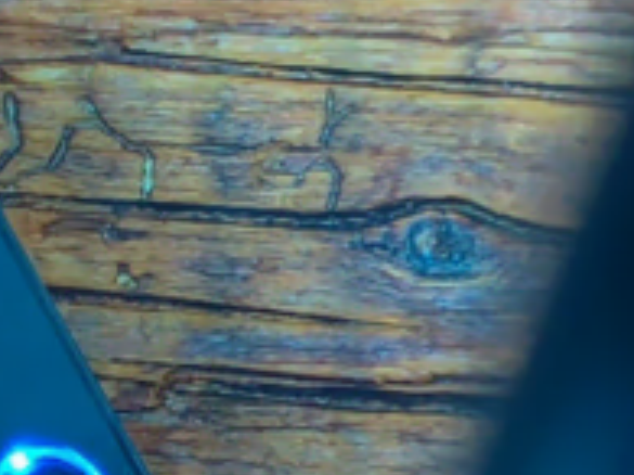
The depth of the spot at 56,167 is 17 inches.
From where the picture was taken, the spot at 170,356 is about 18 inches away.
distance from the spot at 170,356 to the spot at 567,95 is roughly 6 inches
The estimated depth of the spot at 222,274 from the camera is 18 inches.
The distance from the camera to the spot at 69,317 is 17 inches.
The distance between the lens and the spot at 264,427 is 18 inches.
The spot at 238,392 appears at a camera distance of 18 inches.
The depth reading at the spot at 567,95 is 18 inches.
